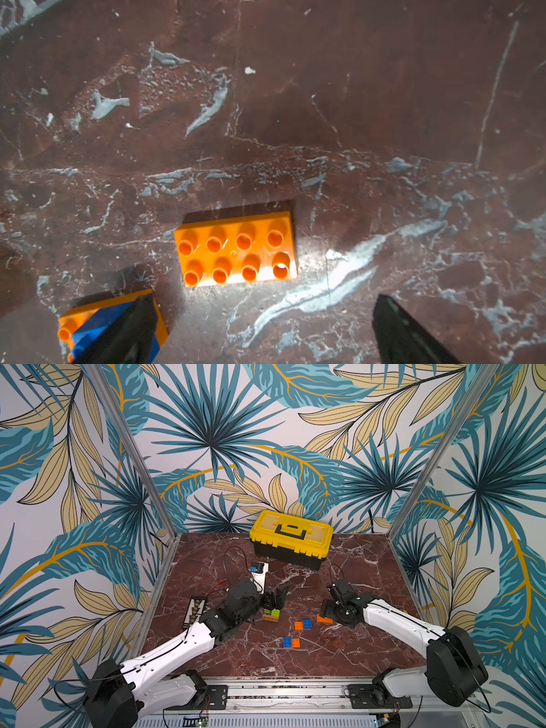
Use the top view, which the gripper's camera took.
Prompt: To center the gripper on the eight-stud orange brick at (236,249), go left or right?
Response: left

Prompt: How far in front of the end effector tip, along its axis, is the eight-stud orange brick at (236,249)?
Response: 4.1 cm

